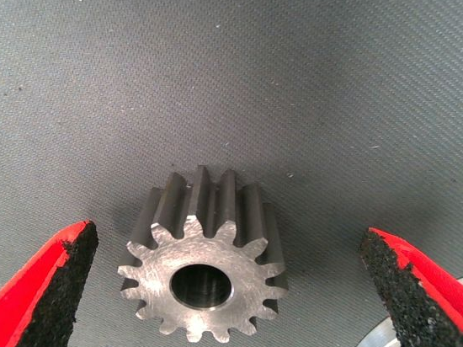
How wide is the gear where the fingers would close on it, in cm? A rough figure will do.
That'd be about 4cm.
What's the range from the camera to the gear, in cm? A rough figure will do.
About 7cm.
